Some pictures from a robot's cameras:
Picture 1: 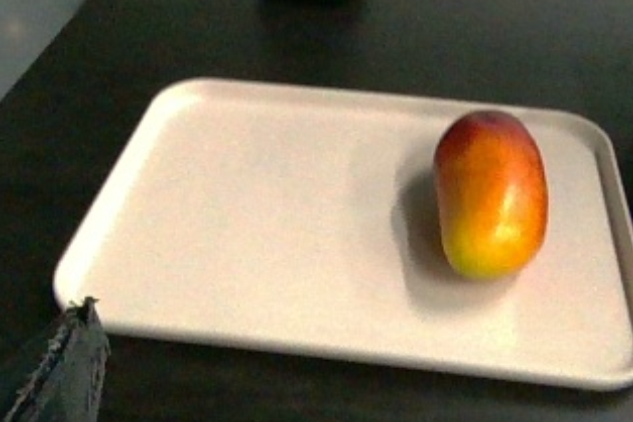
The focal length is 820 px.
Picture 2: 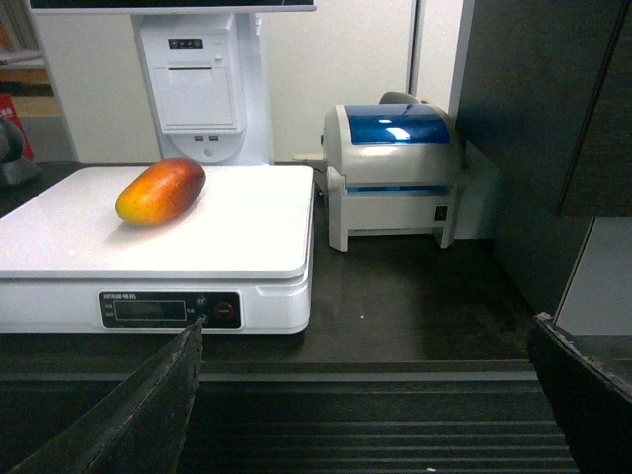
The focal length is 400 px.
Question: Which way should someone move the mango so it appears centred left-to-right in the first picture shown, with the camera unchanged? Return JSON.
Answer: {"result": "left"}

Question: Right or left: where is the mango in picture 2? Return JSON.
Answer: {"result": "left"}

